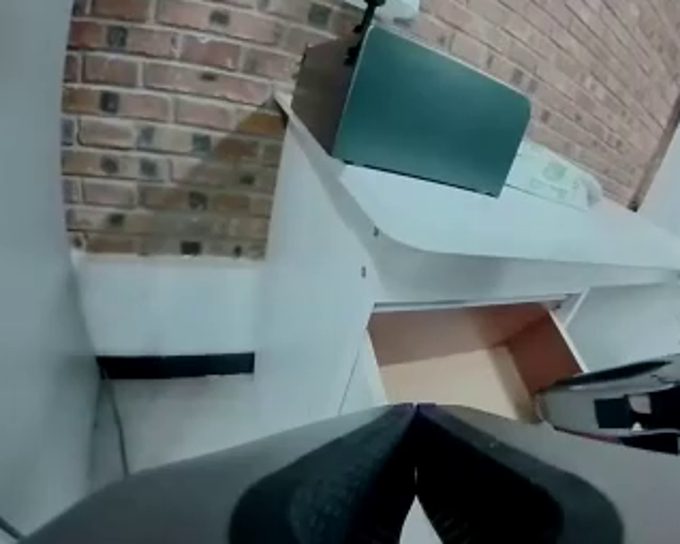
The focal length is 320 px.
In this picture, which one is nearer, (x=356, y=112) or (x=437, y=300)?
(x=356, y=112)

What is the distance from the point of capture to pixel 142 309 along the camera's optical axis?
80.3 centimetres

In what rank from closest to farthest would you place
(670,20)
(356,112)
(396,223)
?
(396,223) < (356,112) < (670,20)

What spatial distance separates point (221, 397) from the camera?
92.1 cm

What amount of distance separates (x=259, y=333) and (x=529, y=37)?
112.5 cm

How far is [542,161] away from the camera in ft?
1.034

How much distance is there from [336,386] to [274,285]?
1.162 ft

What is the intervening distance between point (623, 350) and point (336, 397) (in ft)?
2.930

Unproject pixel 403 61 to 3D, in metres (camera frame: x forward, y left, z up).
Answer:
(0.170, -0.033, 0.128)

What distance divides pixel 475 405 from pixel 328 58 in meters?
0.446

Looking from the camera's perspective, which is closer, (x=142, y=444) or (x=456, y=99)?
(x=456, y=99)

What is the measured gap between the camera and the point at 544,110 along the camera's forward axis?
0.845m

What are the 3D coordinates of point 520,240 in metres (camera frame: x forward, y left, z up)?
(0.188, -0.117, 0.020)

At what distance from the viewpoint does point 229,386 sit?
0.950 metres

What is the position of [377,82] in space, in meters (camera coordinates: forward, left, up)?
(0.175, -0.019, 0.114)

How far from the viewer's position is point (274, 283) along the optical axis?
2.096ft

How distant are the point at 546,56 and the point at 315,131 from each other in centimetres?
97.3

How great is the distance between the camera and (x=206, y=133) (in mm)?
658

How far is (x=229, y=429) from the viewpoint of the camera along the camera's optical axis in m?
0.864

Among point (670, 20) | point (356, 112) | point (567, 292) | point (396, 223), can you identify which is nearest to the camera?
point (396, 223)

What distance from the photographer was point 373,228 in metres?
0.226

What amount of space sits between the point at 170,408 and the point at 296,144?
0.790 metres

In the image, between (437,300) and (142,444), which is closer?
(437,300)
